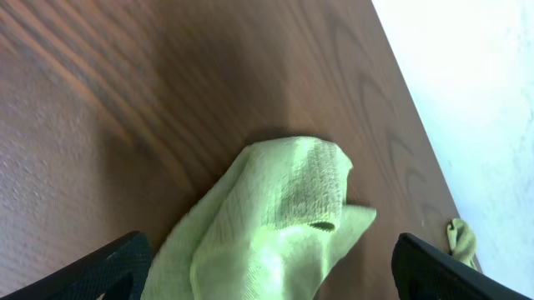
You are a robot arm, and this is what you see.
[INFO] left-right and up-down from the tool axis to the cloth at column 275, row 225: 0.6 centimetres to the right, then 8.8 centimetres down.
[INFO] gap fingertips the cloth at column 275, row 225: 14.1 centimetres.
